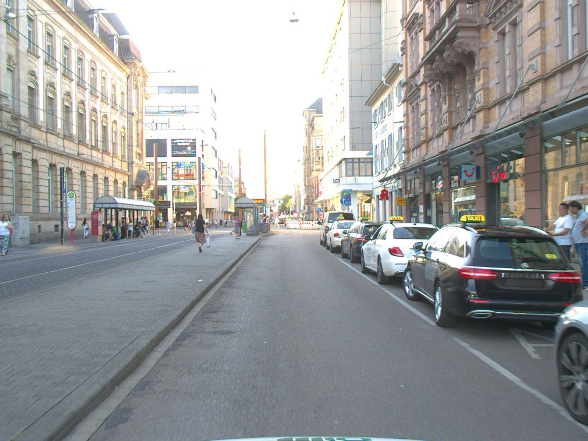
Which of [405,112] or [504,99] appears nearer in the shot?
[504,99]

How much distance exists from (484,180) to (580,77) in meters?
8.32

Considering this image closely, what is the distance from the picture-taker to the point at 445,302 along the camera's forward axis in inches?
338

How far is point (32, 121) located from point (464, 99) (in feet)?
98.7

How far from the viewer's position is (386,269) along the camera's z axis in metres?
14.1

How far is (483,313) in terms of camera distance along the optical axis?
7699 mm

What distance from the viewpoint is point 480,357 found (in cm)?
715

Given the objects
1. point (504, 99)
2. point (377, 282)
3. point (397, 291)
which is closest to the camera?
point (397, 291)

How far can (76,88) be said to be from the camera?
49.0 metres

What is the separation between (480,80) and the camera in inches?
835

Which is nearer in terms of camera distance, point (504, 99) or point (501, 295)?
point (501, 295)

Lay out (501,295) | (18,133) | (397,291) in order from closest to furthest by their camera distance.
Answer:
1. (501,295)
2. (397,291)
3. (18,133)

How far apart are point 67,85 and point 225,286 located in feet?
127

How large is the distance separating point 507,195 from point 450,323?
11.3m

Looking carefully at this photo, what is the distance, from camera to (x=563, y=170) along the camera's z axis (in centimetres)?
1629

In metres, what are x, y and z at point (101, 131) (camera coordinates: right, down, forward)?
(-18.13, -7.96, 55.74)

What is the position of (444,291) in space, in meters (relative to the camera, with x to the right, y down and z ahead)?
(2.26, 1.01, 8.92)

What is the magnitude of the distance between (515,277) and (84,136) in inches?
1915

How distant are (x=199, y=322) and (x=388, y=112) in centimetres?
3307

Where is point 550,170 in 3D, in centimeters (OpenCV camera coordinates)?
(690, -127, 1595)

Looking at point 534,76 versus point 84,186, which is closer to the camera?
point 534,76

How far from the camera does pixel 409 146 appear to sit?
3403 centimetres

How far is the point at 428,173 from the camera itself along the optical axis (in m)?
28.8
